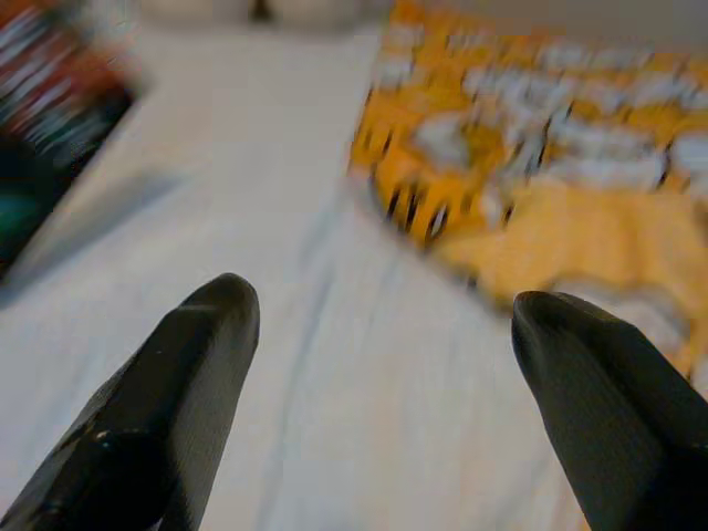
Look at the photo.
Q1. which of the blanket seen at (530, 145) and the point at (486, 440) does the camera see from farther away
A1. The blanket seen at (530, 145) is more distant.

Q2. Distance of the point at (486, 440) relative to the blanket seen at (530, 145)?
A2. Best guess: 0.383 m.

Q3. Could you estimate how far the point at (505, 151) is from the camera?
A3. It's about 0.495 m away.

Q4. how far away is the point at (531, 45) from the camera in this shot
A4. Looks like 0.943 m.

